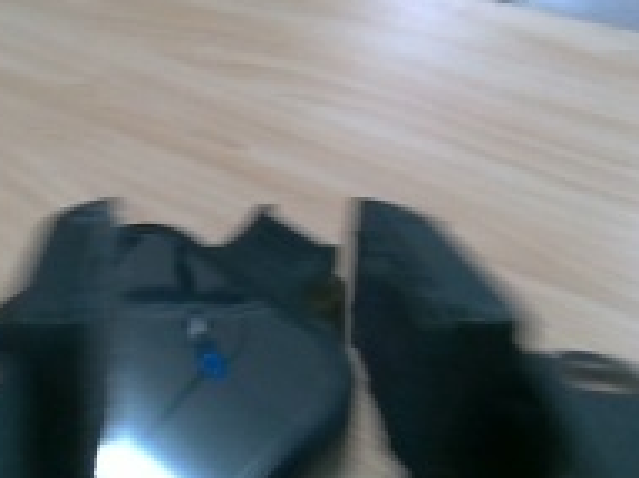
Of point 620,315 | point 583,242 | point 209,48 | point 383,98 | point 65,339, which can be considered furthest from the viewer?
point 209,48

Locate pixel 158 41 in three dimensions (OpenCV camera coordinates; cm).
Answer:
(-9.1, -11.2, 40.1)

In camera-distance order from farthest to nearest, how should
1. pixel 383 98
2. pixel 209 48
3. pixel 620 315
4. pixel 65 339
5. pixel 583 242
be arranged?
pixel 209 48 > pixel 383 98 > pixel 583 242 > pixel 620 315 > pixel 65 339

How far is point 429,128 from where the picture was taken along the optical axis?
342 mm

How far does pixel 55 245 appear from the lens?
0.276 ft

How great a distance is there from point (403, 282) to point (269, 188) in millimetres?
231

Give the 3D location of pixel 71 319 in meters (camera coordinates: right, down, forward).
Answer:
(-0.025, 0.008, 0.070)

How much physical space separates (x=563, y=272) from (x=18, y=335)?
0.241 m

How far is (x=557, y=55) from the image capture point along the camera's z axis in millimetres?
389

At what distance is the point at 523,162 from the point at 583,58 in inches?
3.66

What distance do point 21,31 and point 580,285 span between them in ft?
1.089

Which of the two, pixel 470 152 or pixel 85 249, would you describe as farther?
pixel 470 152

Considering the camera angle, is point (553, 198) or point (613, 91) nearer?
point (553, 198)

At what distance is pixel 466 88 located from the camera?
36.6cm

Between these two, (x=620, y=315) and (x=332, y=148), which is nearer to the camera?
(x=620, y=315)

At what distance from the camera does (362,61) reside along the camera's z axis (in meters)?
0.386

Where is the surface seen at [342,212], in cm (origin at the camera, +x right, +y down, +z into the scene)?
(0.8, -1.1, 30.1)

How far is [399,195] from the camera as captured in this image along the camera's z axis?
0.310 m

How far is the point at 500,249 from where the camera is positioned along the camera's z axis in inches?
11.36

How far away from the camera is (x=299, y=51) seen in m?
0.394

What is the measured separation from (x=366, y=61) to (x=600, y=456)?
339 millimetres

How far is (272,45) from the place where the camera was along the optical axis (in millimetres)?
398
